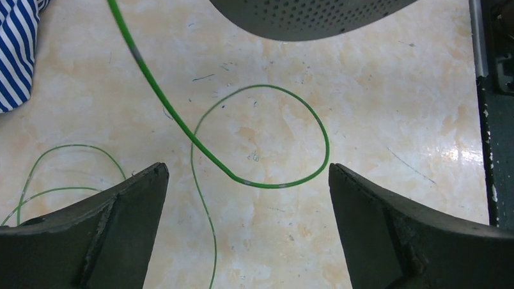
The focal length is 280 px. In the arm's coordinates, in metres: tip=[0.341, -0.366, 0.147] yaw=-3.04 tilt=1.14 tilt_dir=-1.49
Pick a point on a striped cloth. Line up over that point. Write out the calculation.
Striped cloth: at (8, 2)
Going straight down, the gripper lands at: (241, 189)
Error right in the picture: about -0.225 m
Error up in the picture: about 0.169 m
Picture right, in the arm's axes = (cos(yaw), sin(yaw)) = (cos(-3.04), sin(-3.04)) = (-0.995, -0.101)
Picture up, in the arm's axes = (-sin(yaw), cos(yaw)) = (0.101, -0.995)
Move = error right * picture right + error up * picture up = -0.225 * (-0.995, -0.101) + 0.169 * (0.101, -0.995) = (0.241, -0.145) m
Goal = tip + move = (0.341, -0.366) + (0.241, -0.145) = (0.582, -0.511) m
Distance to move = sqrt(0.241^2 + (-0.145)^2) = 0.281 m
Lined up to begin with (within 0.02 m)? 0.281 >= 0.02, so no
